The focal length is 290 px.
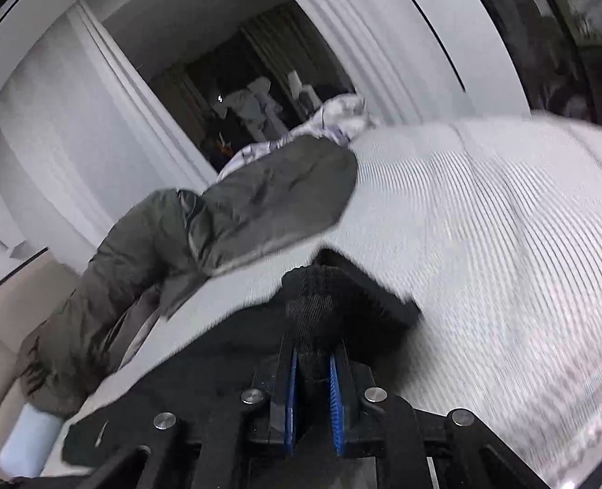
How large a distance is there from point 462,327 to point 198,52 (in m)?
4.508

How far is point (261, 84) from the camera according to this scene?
3.373 metres

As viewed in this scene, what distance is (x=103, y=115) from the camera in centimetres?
156.0

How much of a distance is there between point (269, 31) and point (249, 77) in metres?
0.801

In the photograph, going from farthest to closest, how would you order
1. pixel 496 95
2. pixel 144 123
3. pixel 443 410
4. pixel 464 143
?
pixel 144 123
pixel 496 95
pixel 464 143
pixel 443 410

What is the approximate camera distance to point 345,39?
4.881 ft

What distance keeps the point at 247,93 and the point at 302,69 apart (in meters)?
0.879

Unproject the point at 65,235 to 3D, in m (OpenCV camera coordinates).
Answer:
(-1.926, -0.123, 1.711)

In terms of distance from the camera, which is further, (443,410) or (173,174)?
(173,174)

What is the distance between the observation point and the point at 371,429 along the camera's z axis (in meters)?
0.064

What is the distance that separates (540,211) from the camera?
0.226 m

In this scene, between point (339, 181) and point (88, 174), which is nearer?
point (339, 181)

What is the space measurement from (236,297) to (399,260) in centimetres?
36.5

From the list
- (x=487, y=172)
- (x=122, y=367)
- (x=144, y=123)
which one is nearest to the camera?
(x=487, y=172)

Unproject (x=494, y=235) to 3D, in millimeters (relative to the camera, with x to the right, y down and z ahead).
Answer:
(211, -14, 257)

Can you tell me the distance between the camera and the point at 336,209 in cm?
60.3

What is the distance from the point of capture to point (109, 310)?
0.800 meters

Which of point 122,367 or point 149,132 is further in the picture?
point 149,132

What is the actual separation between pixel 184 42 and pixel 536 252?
4.414m

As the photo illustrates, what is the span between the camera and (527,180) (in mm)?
274

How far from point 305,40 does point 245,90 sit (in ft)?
3.875

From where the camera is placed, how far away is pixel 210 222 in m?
0.926

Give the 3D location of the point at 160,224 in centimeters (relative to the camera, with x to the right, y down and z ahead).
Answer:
(-47.0, -7.4, 86.4)
